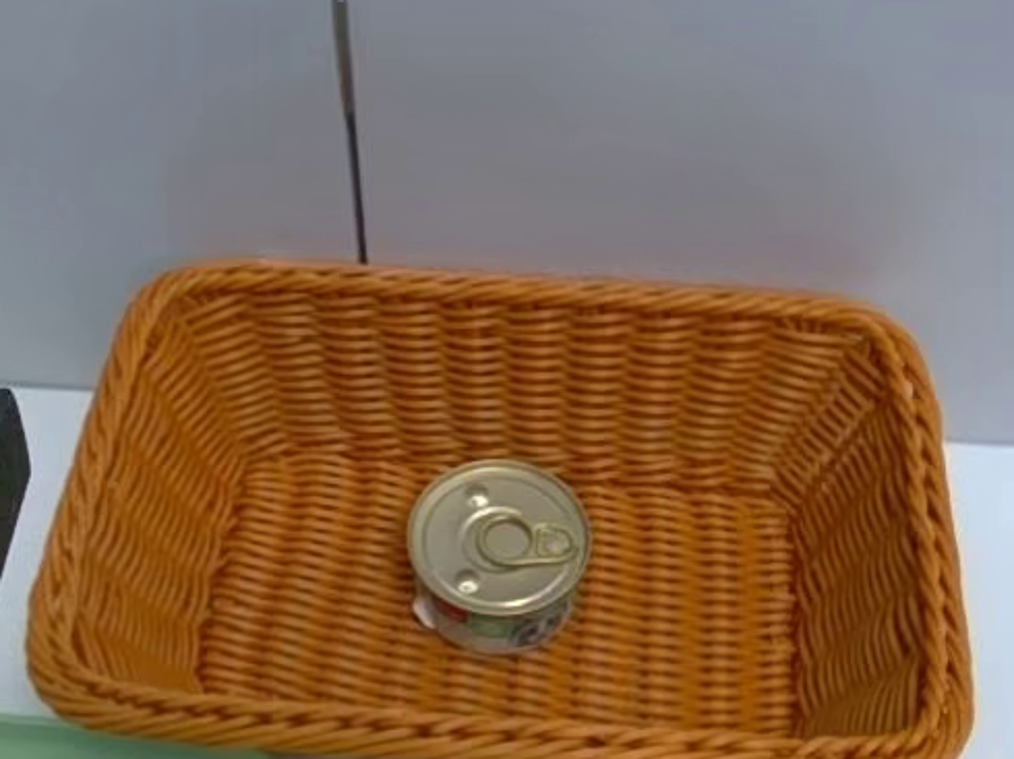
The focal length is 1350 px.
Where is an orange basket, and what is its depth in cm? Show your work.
Location: (750, 671)
Edges: (65, 496), (955, 554)
Size in pixels = √((955 − 65)² + (554 − 496)²) = 892 px
Actual size ≈ 29.5 cm
Depth = focal length × actual size / size in pixels = 1350 × 29.5 / 892 = 44.6 cm
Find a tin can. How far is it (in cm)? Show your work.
Location: (493, 526)
Edges: (499, 460), (499, 654)
Size in pixels = 654 − 460 = 194 px
Actual size ≈ 7.3 cm
Depth = focal length × actual size / size in pixels = 1350 × 7.3 / 194 = 50.8 cm
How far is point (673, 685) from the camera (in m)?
0.492
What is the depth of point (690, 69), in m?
0.434
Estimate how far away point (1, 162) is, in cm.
49.6
